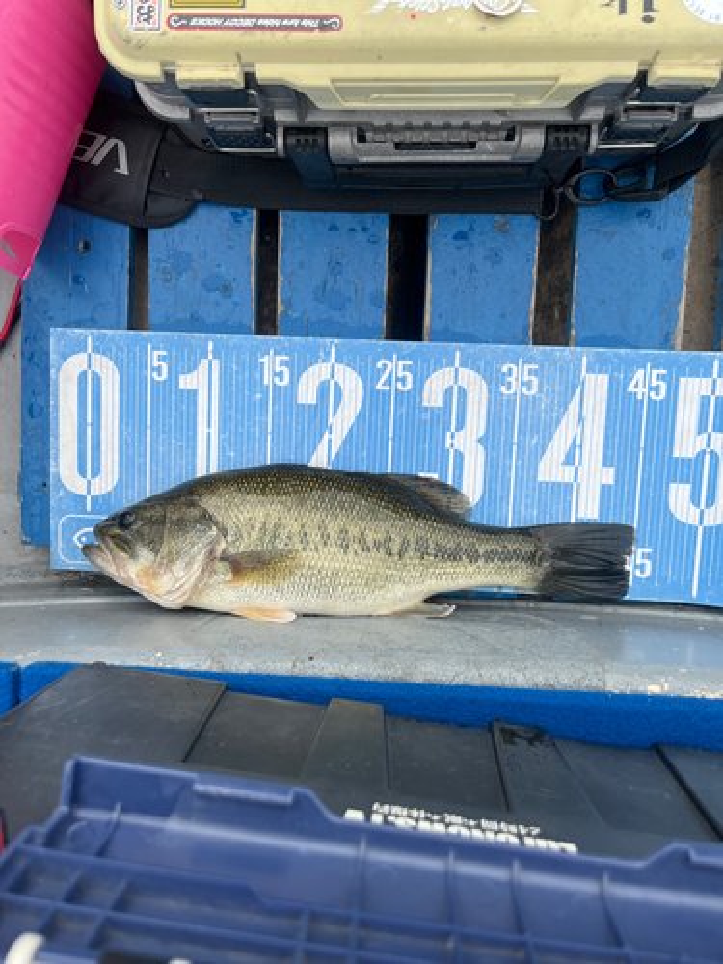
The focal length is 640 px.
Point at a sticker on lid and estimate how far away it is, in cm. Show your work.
Location: (253, 24)
Edges: (168, 22), (342, 26)
Size in the image = √((342 - 168)² + (26 - 22)²) = 174 px
Physical size ≈ 11.8 cm
Distance from the camera = focal length × physical size / size in the image = 640 × 11.8 / 174 = 43.4 cm
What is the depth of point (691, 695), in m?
0.479
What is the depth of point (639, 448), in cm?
61.1
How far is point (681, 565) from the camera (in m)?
0.613
